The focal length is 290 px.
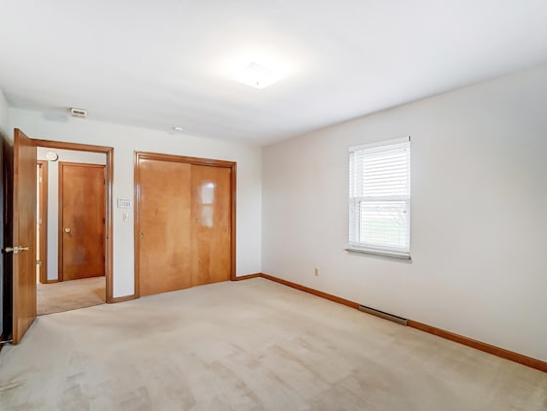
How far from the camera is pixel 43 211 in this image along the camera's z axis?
514cm

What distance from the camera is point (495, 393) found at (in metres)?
2.05

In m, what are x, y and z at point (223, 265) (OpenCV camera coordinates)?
(-0.88, 1.07, 5.23)

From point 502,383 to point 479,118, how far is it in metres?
2.22

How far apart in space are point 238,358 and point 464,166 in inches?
109

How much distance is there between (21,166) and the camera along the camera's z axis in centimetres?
293

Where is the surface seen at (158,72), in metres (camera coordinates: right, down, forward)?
(-0.98, -1.14, 2.53)

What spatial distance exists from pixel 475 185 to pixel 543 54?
3.61 feet

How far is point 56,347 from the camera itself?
2.79m

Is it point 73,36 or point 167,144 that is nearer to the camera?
point 73,36

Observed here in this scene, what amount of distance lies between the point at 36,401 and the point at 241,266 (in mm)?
3486

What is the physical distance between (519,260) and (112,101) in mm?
4229

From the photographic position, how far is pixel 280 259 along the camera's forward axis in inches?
200

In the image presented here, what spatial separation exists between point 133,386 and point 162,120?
303 cm

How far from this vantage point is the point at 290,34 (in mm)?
1939

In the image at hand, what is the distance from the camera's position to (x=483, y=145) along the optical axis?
8.69ft

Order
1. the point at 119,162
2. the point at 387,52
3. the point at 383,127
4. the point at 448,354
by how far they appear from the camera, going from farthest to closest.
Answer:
1. the point at 119,162
2. the point at 383,127
3. the point at 448,354
4. the point at 387,52

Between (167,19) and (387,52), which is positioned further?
(387,52)

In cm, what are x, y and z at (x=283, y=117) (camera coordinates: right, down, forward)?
(13, -112, 371)

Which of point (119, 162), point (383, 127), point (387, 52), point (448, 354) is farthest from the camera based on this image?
point (119, 162)

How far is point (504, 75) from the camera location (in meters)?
2.48

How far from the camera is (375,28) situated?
6.15 feet

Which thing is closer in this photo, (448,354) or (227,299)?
(448,354)
